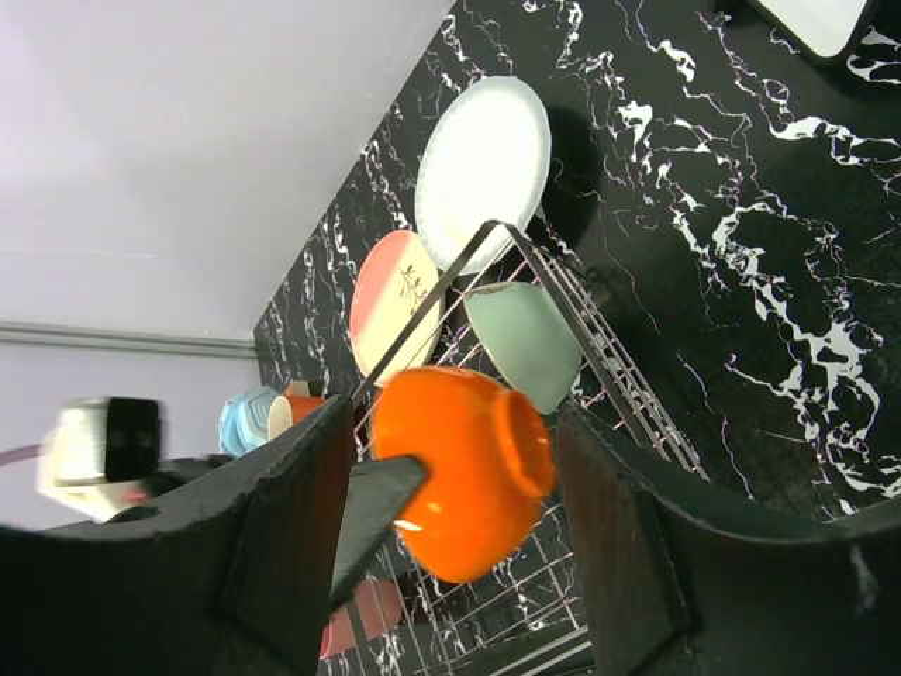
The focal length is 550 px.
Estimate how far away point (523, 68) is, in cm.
59.9
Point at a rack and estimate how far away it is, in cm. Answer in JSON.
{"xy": [514, 623], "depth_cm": 54.2}
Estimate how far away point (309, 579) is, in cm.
10.9
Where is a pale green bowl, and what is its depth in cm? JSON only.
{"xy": [530, 344], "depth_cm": 40.2}
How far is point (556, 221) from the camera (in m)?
0.543
